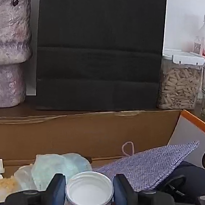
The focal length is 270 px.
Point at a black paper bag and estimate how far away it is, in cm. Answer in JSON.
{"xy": [101, 32], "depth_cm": 51.2}
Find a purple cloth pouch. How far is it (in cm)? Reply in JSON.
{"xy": [150, 163], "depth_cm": 24.4}
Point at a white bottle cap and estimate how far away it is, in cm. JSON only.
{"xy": [89, 193], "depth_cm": 13.4}
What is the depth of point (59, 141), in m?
0.344
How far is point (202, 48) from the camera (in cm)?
60.0
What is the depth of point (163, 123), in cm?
37.1
